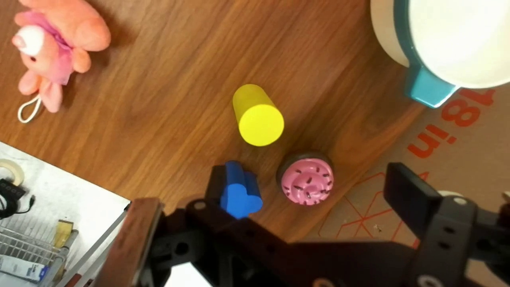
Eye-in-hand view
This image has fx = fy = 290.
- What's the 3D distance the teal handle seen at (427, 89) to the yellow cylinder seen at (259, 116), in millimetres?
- About 115 mm.
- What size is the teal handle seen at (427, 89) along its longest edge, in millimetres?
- That's around 30 mm.
